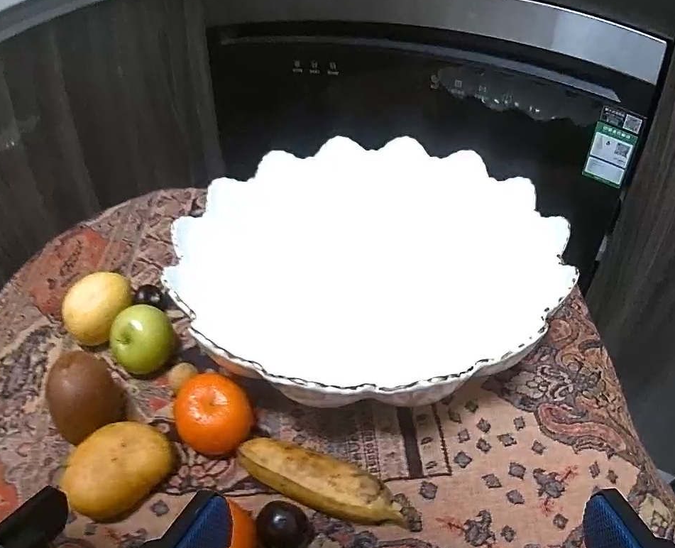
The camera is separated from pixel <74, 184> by 0.534 m.
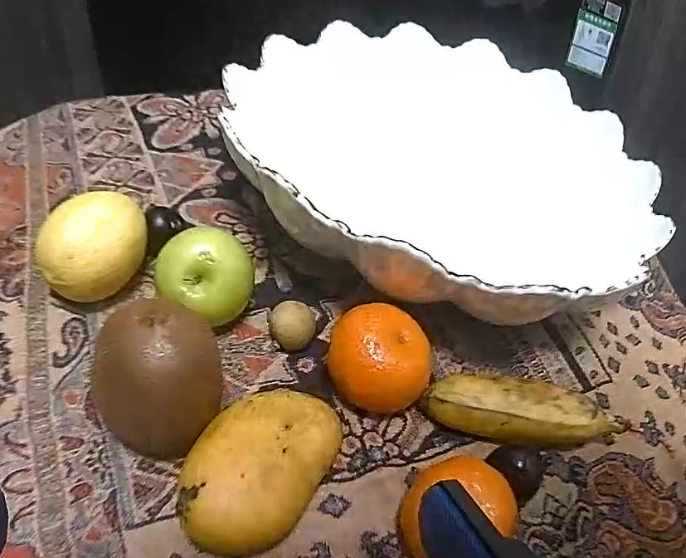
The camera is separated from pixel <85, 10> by 0.507 m.
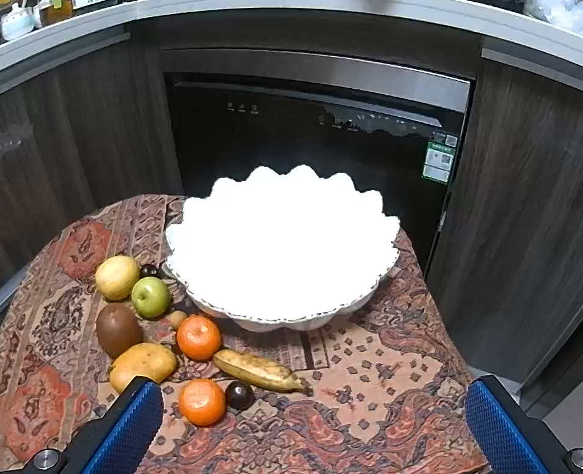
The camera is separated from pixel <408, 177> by 0.596 m.
